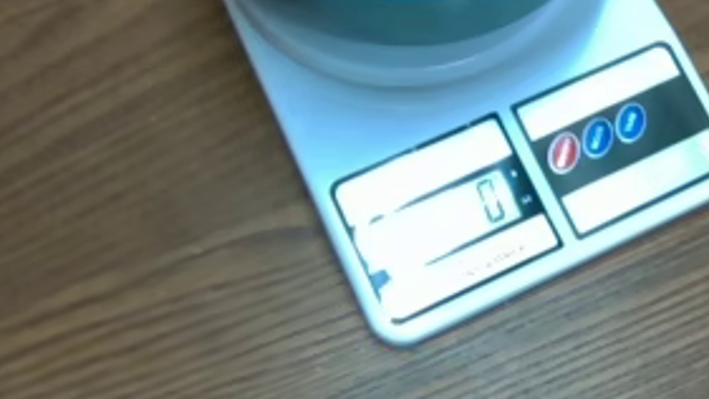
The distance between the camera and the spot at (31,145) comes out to 13.3 inches.
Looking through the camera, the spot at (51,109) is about 13.5 inches away.
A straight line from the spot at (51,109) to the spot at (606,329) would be 9.1 inches long.
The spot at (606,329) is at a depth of 11.4 inches.
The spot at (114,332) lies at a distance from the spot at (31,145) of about 3.3 inches.
